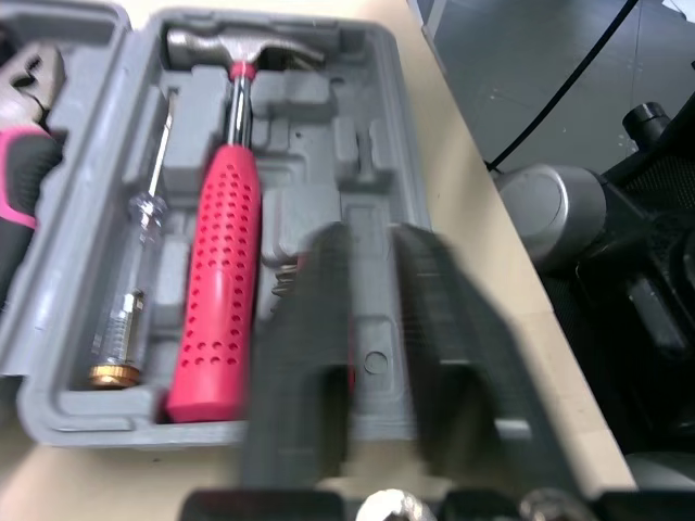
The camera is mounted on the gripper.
1. Looking at this photo, would you say the point at (471,194) is nearer to the camera than the point at (571,383)?
A. Yes
B. No
B
2. What's nearer the camera in this picture, the point at (504,325) or the point at (124,155)?
A. the point at (504,325)
B. the point at (124,155)
A
3. From the camera, how far is the point at (247,73)?
A. 13.5 in
B. 45.1 in
C. 7.4 in
D. 24.7 in
C
4. How far does the point at (571,383) sit from the point at (124,155)?
A. 3.3 in
B. 6.9 in
B
5. I'd like the distance from the camera to the point at (416,181).
A. 6.4 in
B. 4.2 in
C. 1.9 in
D. 2.8 in
A
6. Please tell me the depth of the point at (409,206) as seen from the camera.
A. 3.7 in
B. 9.9 in
C. 6.0 in
D. 16.3 in
C
7. How far do you reckon the point at (504,325) is from the point at (247,73)?
A. 13.5 in
B. 1.6 in
C. 6.6 in
D. 3.2 in
C
